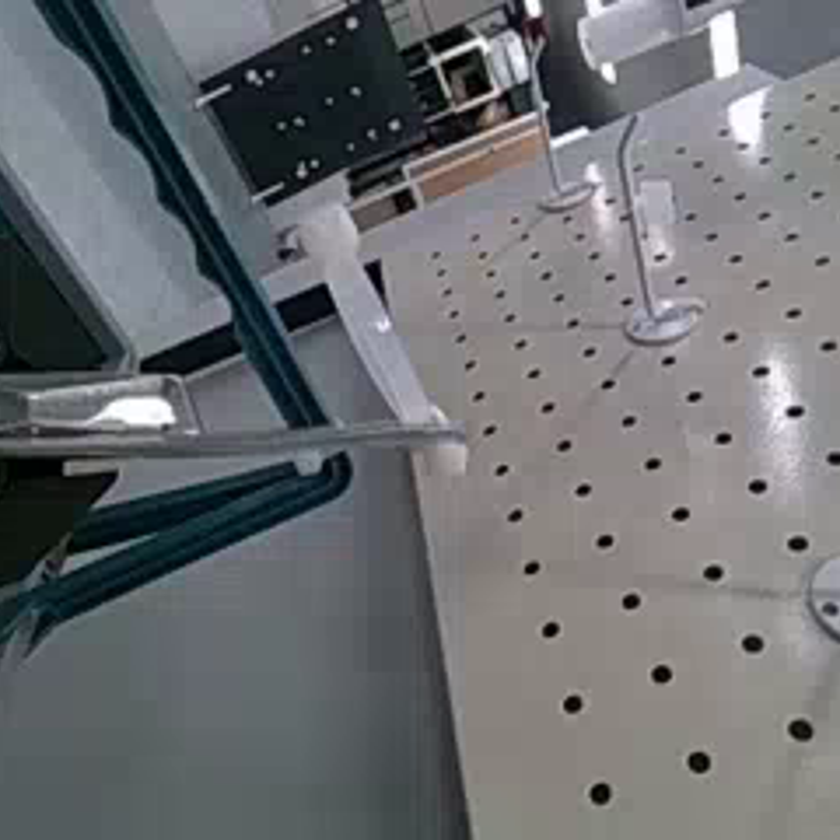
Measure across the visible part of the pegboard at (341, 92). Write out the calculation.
Real size ~ 113.0 cm
Opposite edges: (235, 146), (401, 63)
Apparent size = sqrt((401 - 235)**2 + (146 - 63)**2) = 186 px
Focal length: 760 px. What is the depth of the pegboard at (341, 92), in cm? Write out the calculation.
Depth = focal length * real size / apparent size = 760 * 113.0 / 186 = 461.7 cm
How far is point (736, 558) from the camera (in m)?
0.254
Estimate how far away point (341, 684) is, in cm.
32.0
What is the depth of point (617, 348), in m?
0.363
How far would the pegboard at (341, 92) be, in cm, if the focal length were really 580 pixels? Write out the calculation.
Depth = focal length * real size / apparent size = 580 * 113.0 / 186 = 352.4 cm
